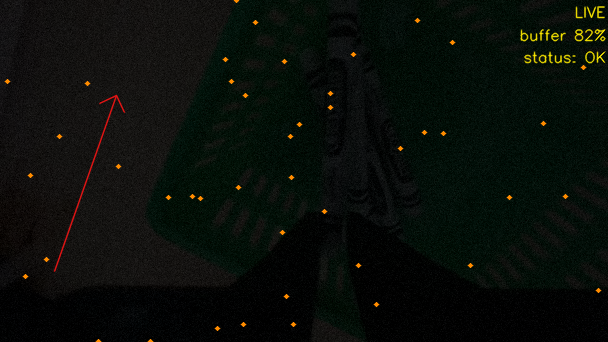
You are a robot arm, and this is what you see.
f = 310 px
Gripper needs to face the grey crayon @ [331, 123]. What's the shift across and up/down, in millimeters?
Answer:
Left: 2 mm / up: 37 mm.
